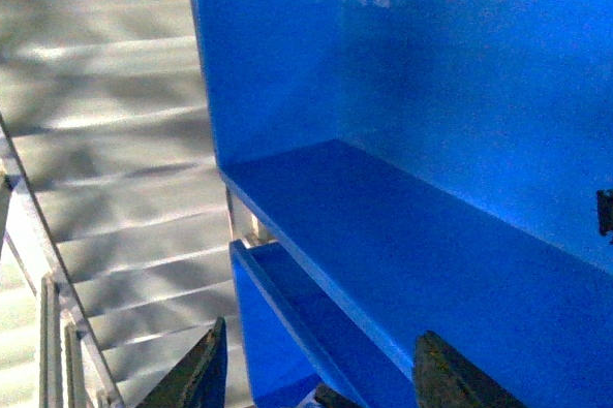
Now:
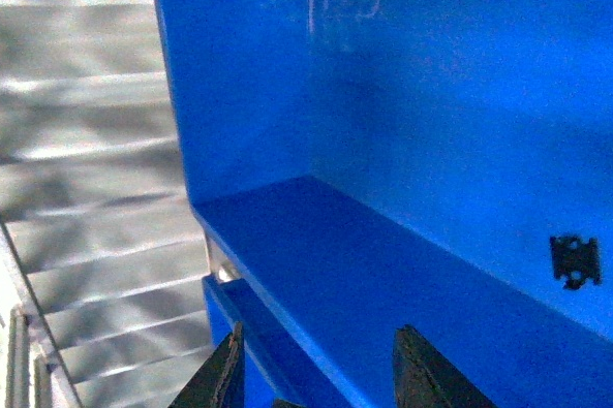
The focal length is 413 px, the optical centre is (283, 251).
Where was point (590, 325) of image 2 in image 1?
out of view
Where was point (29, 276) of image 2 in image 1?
[58, 245]
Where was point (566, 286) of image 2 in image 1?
[612, 242]
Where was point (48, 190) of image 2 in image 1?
[74, 160]
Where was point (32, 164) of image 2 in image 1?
[60, 134]
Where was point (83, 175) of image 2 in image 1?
[108, 145]
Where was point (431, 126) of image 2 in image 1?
[470, 80]
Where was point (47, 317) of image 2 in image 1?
[75, 286]
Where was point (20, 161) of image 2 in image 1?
[47, 131]
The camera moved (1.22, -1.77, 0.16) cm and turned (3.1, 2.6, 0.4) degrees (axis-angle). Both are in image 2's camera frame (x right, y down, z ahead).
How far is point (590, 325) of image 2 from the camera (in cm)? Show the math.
Match in image 1: out of view, so can't triangulate
Depth by eye ≈ 28.1 cm
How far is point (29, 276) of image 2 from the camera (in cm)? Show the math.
Match in image 1: (58, 245)
Lens distortion: small
Without the rotation = (58, 245) rotated by (-3.1, -2.6, -0.4) degrees = (33, 269)
Disparity in y = 269 − 276 = -7 px, too small to triangulate
Depth by eye ≈ 105.2 cm
